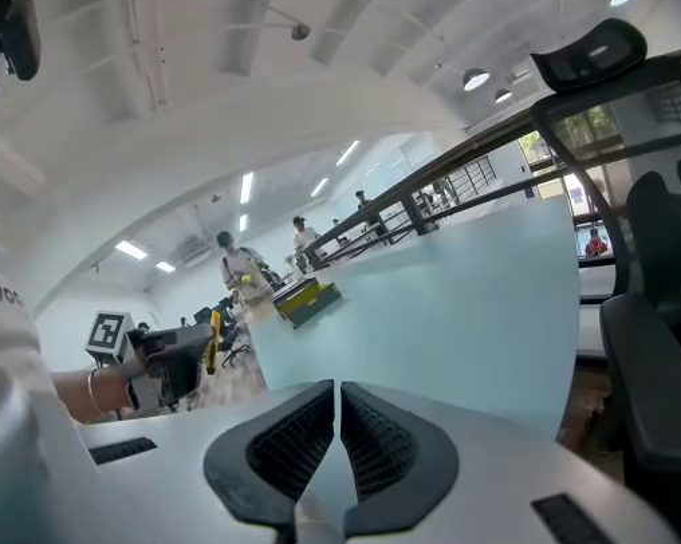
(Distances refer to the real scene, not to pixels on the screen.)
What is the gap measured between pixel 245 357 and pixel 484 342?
12.138ft

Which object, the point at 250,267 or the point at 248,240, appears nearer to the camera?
the point at 250,267

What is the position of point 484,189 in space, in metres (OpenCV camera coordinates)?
(3.963, -2.314, 4.752)

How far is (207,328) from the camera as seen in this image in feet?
0.853

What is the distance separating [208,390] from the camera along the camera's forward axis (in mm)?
2543

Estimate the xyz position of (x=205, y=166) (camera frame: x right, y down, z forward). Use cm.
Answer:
(-139.1, -110.9, 176.5)

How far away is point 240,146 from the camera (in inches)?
77.11

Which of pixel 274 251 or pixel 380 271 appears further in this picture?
pixel 274 251

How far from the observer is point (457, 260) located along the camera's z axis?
42.2 centimetres

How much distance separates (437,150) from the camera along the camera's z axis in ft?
13.998

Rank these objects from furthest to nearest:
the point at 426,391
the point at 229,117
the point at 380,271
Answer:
1. the point at 229,117
2. the point at 380,271
3. the point at 426,391

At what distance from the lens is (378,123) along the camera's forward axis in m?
3.126

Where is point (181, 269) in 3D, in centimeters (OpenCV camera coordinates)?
(-429.1, -9.6, 467.7)

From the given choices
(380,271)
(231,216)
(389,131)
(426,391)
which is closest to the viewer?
(426,391)

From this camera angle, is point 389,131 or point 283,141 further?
point 389,131

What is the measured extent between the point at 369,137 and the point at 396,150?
8.323 ft

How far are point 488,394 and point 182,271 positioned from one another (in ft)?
20.799

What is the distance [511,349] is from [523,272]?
0.155 meters

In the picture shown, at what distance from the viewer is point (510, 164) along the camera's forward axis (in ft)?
15.514

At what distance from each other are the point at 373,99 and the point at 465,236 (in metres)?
3.979

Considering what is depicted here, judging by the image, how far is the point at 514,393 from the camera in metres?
0.121

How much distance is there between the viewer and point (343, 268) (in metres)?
1.122

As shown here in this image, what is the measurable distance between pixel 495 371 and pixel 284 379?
1.108 ft
